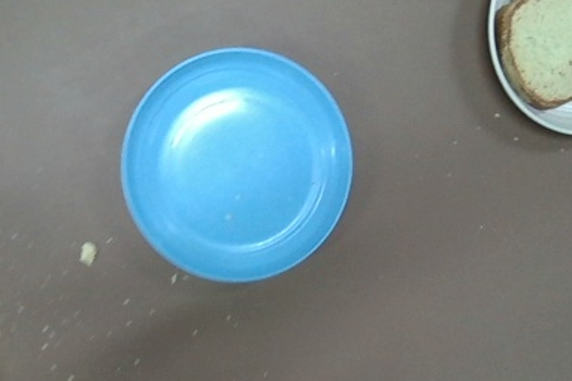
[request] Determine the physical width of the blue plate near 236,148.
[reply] approximately 0.200 metres
